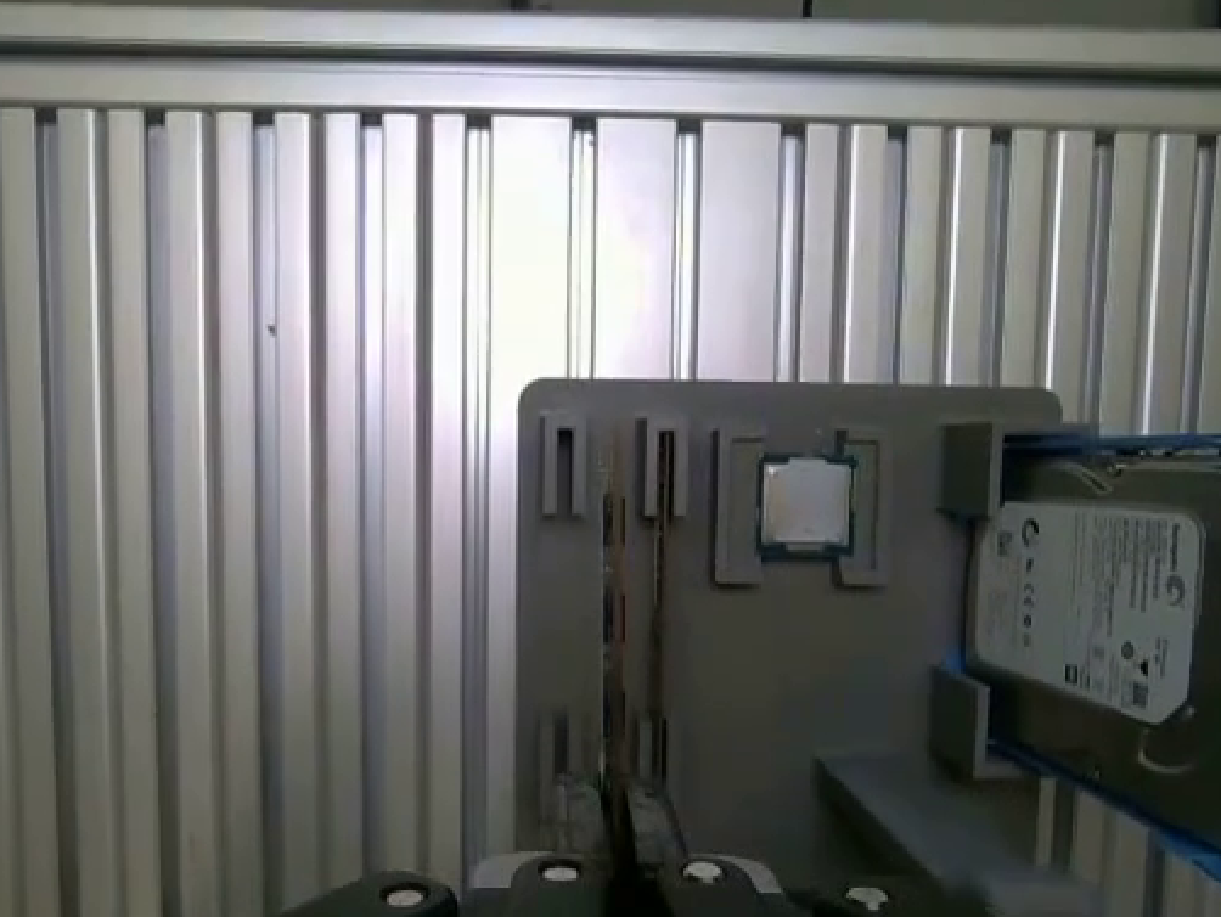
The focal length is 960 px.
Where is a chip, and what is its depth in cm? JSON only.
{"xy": [806, 504], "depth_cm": 34.7}
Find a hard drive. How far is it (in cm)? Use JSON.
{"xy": [1122, 614], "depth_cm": 27.2}
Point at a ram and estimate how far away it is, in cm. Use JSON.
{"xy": [623, 660], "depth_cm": 35.9}
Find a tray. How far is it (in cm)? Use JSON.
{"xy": [781, 687], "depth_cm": 36.4}
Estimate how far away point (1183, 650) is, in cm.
24.8
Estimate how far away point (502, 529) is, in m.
0.363
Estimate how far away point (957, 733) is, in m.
0.344
